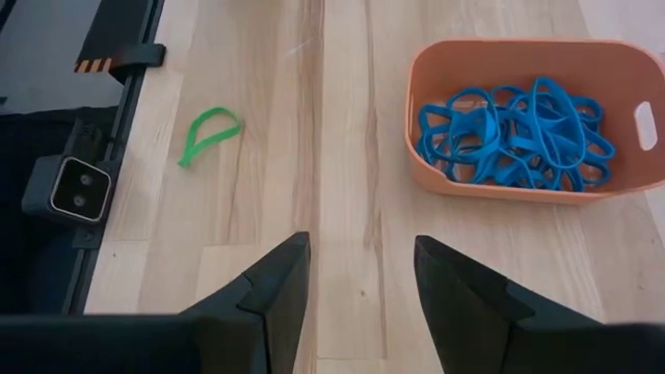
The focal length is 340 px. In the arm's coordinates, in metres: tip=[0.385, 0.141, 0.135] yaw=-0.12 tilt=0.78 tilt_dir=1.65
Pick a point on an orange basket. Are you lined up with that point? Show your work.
Orange basket: pixel (606, 71)
Going straight down, the gripper lands at: (385, 291)
Offset right in the image ~ 0.159 m
Offset up in the image ~ 0.139 m
Image right, in the arm's axes = (cos(yaw), sin(yaw)) = (cos(-0.12), sin(-0.12)) = (0.993, -0.120)
Image up, in the arm's axes = (-sin(yaw), cos(yaw)) = (0.120, 0.993)
Move = offset right * image right + offset up * image up = 0.159 * (0.993, -0.120) + 0.139 * (0.120, 0.993) = (0.175, 0.119) m
Target = tip + move = (0.385, 0.141) + (0.175, 0.119) = (0.560, 0.260) m
Distance to move = sqrt(0.175**2 + 0.119**2) = 0.212 m
Lined up (within 0.02 m)? 0.212 >= 0.02, so no
